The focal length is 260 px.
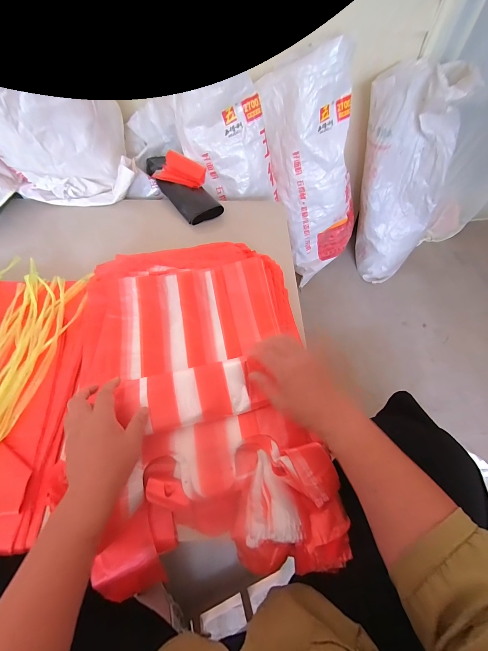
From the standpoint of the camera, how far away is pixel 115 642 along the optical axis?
361mm

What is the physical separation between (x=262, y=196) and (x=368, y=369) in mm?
780

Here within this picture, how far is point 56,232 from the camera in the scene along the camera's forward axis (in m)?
0.703

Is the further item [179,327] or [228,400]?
[179,327]

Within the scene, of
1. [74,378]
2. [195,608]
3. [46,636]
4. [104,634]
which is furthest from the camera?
[195,608]

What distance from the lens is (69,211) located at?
74.1 cm

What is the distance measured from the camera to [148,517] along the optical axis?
38.7 cm

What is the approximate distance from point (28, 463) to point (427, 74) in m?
1.233

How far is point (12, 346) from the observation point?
498 millimetres

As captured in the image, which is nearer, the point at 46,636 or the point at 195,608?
the point at 46,636

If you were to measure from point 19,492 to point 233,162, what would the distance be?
2.881 ft

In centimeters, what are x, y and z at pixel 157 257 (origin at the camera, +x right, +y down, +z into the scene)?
(-19.1, -15.0, 58.3)

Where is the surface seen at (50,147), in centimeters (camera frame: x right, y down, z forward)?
(-46.9, -43.1, 64.1)

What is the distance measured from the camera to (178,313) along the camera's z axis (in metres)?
0.515

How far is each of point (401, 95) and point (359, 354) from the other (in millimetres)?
848

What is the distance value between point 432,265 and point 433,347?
1.413 feet

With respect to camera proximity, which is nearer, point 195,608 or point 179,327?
point 179,327

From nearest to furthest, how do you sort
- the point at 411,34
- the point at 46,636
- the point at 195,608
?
1. the point at 46,636
2. the point at 195,608
3. the point at 411,34

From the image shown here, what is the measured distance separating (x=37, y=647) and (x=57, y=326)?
44.6cm

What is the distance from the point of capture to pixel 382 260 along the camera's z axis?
1120 mm

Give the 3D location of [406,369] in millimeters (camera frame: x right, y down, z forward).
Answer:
(618, 167, 1007)

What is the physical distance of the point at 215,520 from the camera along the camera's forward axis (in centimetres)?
39.5

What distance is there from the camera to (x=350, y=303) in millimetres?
1125
